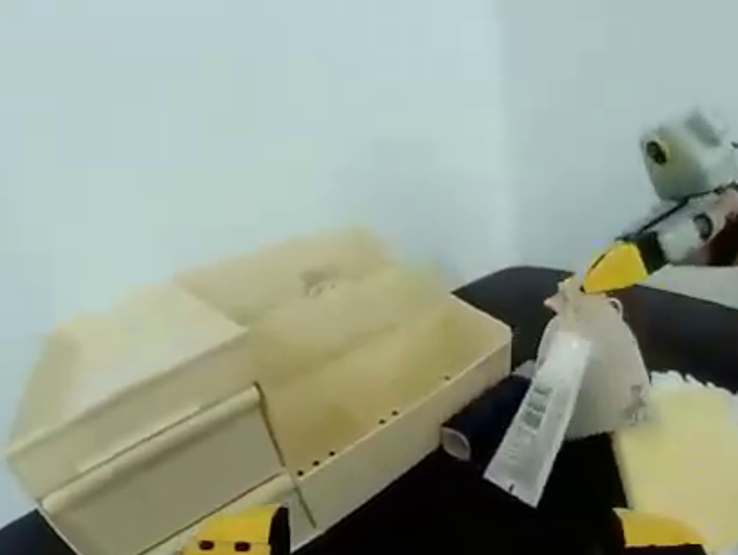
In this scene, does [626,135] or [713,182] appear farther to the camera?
[626,135]

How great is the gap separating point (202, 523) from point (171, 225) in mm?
269

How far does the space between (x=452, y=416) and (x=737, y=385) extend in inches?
11.74

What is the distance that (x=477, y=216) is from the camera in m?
0.617

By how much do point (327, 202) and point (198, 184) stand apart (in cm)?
15.4

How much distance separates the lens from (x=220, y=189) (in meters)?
0.363

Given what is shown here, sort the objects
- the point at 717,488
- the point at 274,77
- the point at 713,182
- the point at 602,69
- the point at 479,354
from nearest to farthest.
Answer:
the point at 717,488 → the point at 713,182 → the point at 479,354 → the point at 274,77 → the point at 602,69

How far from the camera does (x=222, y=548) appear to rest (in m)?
0.076

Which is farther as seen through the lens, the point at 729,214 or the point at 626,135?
the point at 626,135

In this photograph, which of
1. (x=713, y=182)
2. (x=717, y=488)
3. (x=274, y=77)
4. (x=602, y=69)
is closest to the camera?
(x=717, y=488)

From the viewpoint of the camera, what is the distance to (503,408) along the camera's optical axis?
0.868 feet

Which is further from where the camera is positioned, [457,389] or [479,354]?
[479,354]

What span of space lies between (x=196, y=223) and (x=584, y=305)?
347mm

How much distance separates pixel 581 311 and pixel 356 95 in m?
0.362

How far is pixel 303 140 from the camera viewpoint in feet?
1.348

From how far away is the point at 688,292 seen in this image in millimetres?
454

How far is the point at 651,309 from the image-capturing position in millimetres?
432

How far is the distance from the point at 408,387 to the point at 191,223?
0.262 meters

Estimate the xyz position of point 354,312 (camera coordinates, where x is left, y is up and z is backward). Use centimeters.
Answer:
(1.4, -3.3, -36.4)

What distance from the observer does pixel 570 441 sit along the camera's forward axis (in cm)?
24.0

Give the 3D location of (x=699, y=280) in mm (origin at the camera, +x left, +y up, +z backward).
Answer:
(-503, 20, -436)

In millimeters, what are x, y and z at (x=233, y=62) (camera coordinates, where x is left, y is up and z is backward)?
(150, 227, -340)

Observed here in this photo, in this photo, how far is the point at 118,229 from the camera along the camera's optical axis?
302 mm
